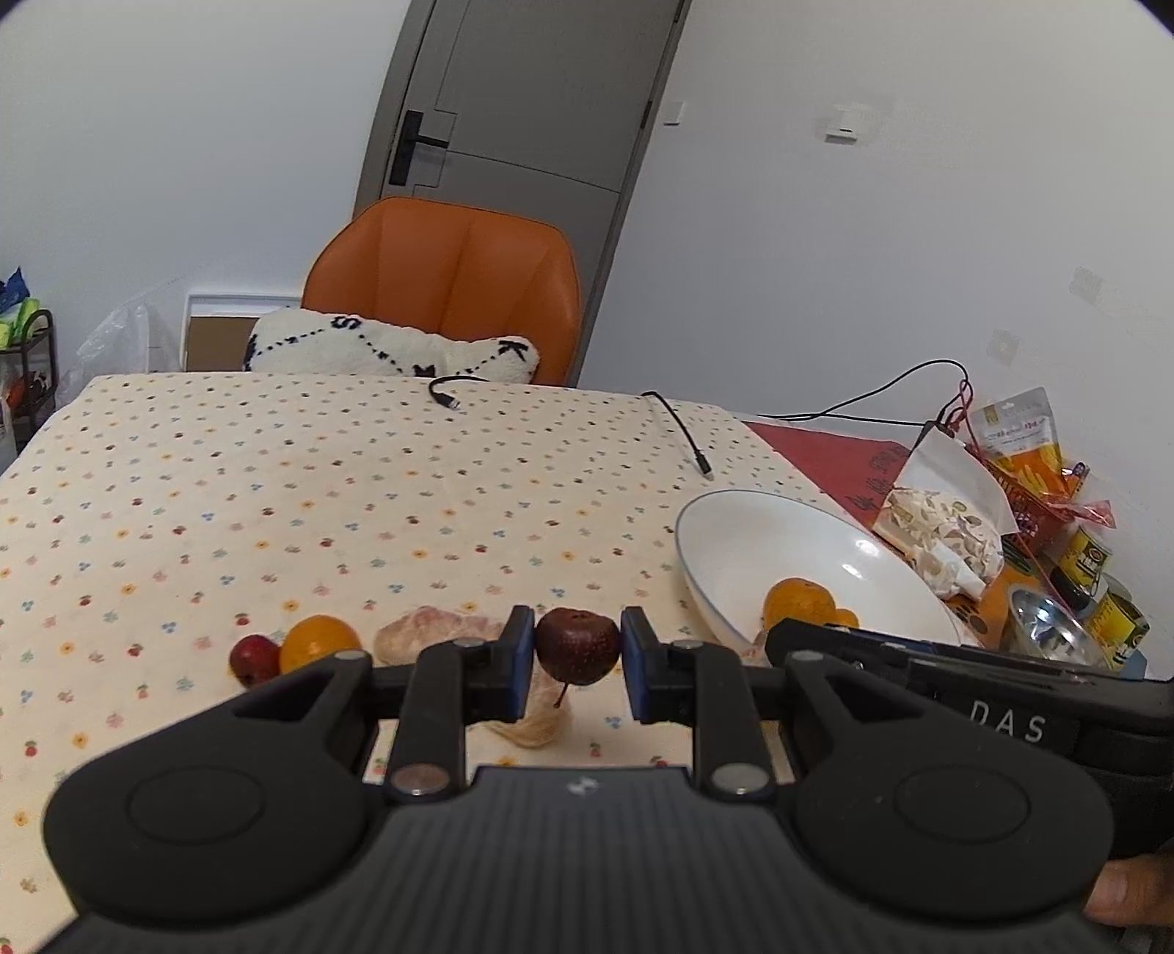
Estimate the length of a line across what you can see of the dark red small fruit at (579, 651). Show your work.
Actual size ≈ 2.2 cm
Edges: (571, 608), (586, 686)
Size in the image = sqrt((586 - 571)^2 + (686 - 608)^2) = 79 px
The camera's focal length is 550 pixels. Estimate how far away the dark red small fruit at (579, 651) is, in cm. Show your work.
Depth = focal length * actual size / size in the image = 550 * 2.2 / 79 = 15.3 cm
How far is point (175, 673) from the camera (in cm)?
17.4
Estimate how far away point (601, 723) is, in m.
0.227
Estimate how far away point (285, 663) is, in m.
0.173
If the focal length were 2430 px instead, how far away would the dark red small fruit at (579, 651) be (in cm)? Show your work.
Depth = focal length * actual size / size in the image = 2430 * 2.2 / 79 = 67.7 cm
